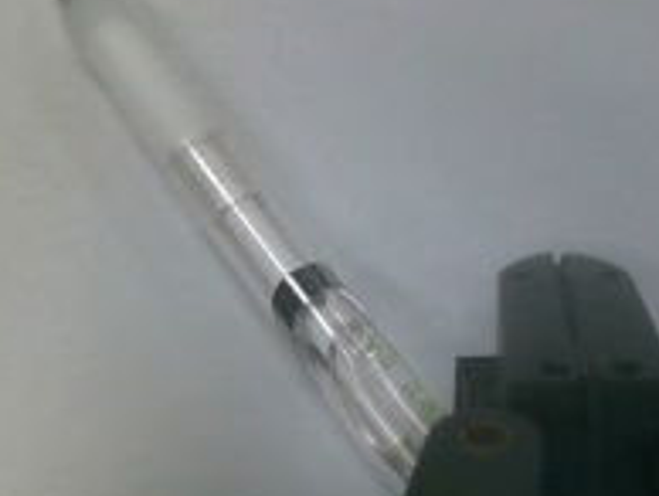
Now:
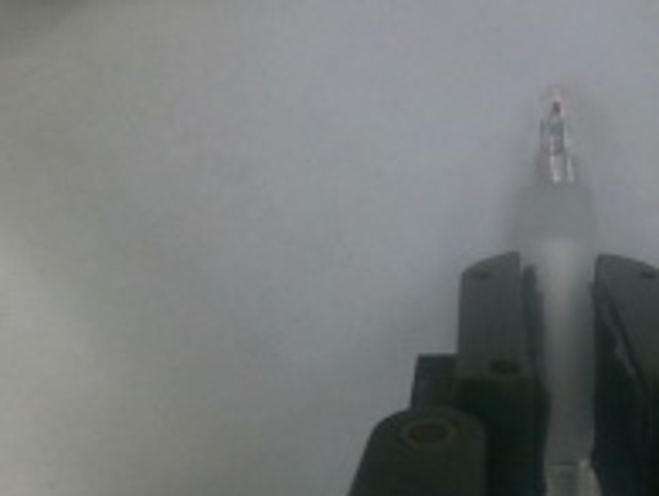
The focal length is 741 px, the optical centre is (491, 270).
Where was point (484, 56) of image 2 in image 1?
out of view
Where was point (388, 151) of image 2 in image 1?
out of view
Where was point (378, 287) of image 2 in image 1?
out of view
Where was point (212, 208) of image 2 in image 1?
out of view
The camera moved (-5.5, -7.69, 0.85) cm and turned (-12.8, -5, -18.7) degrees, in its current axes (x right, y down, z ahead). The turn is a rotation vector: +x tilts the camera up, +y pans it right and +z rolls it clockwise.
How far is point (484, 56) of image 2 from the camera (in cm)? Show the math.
Same point in image 1: out of view, so can't triangulate
Depth ≈ 12.0 cm
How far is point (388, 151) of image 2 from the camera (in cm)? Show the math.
Same point in image 1: out of view, so can't triangulate
Depth ≈ 11.8 cm
